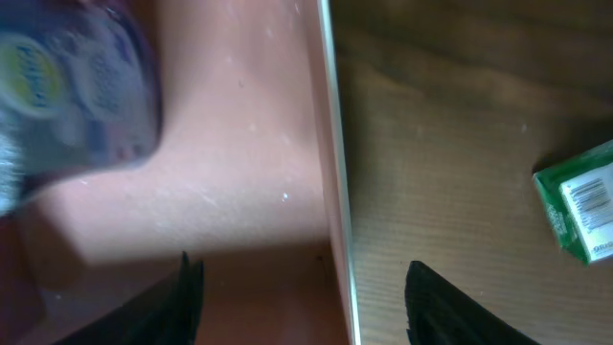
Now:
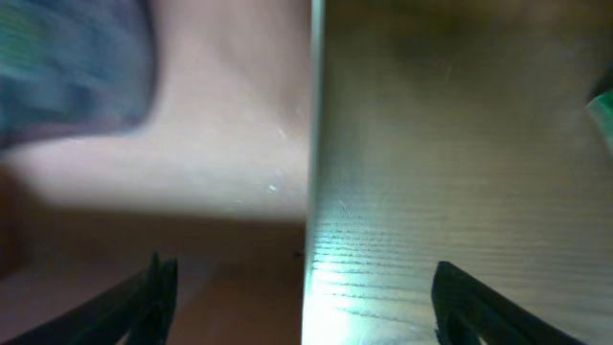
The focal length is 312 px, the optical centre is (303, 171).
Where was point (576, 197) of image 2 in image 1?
[513, 256]
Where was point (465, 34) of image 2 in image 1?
[437, 104]
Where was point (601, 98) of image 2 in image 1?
[538, 175]
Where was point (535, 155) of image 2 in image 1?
[484, 216]
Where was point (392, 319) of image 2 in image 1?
out of view
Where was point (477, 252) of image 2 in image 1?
hidden
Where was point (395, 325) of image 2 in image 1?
out of view
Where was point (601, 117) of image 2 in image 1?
[538, 191]
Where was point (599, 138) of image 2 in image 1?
[535, 208]
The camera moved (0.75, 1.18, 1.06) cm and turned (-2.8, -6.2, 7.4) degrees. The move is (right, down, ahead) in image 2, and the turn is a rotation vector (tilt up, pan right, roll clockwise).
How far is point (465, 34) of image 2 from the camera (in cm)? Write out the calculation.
In image 1: (437, 104)
Lens distortion: small
With the camera's turn undone = (437, 104) rotated by (2.8, 6.2, -7.4) degrees = (470, 64)
Shift in y = 64 - 34 = 30 px
Pixels from centre = 64 - 171 = -107 px
Depth = (focal length * move down - pixels from centre * move ahead) / shift = (312 * 1.18 - (-107) * 1.06) / 30 = (368.16 - (-113.42)) / 30 = 481.58 / 30 = 16.1 cm
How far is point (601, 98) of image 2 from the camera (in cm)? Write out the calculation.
In image 1: (538, 175)
Lens distortion: small
With the camera's turn undone = (538, 175) rotated by (2.8, 6.2, -7.4) degrees = (594, 124)
Shift in y = 124 - 98 = 26 px
Pixels from centre = 124 - 171 = -47 px
Depth = (focal length * move down - pixels from centre * move ahead) / shift = (312 * 1.18 - (-47) * 1.06) / 26 = (368.16 - (-49.82)) / 26 = 417.98 / 26 = 16.1 cm
